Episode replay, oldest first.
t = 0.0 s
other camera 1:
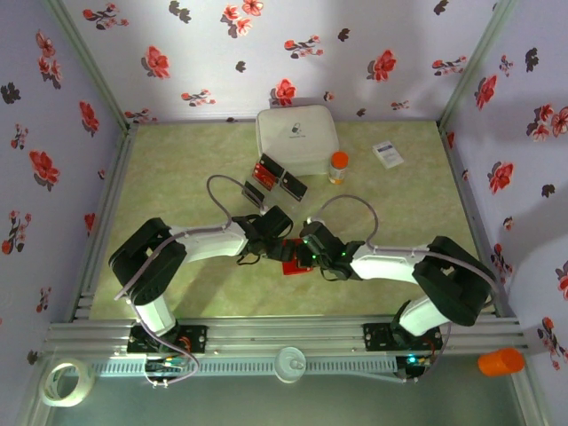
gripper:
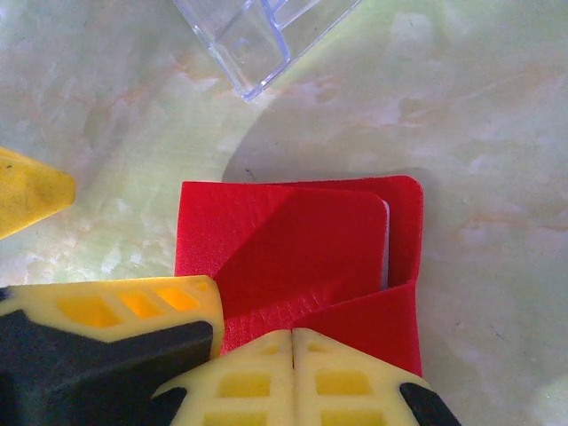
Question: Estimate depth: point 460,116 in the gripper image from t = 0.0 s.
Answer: 101 mm

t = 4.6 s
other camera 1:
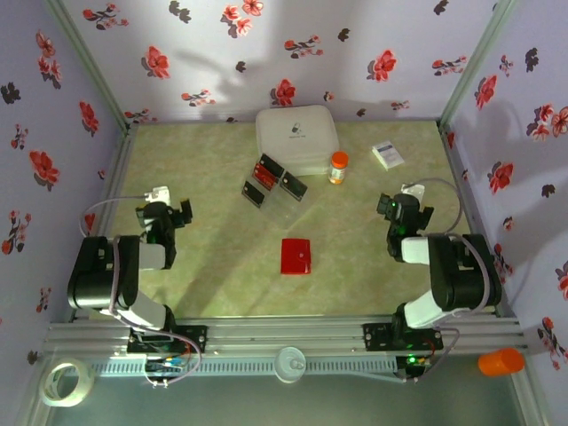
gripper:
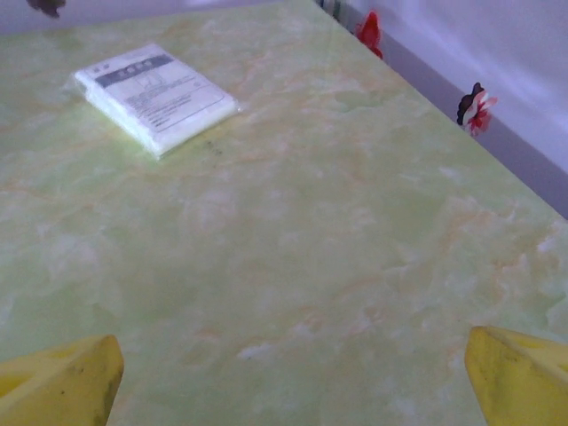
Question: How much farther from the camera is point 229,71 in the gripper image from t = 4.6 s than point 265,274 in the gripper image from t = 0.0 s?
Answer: 197 mm

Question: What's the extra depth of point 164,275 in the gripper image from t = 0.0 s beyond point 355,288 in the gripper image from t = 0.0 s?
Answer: 44 mm

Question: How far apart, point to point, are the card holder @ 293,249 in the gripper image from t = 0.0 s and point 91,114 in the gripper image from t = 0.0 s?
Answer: 129 mm

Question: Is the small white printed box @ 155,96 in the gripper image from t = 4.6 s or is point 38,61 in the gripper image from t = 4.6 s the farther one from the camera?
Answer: point 38,61 in the gripper image from t = 4.6 s

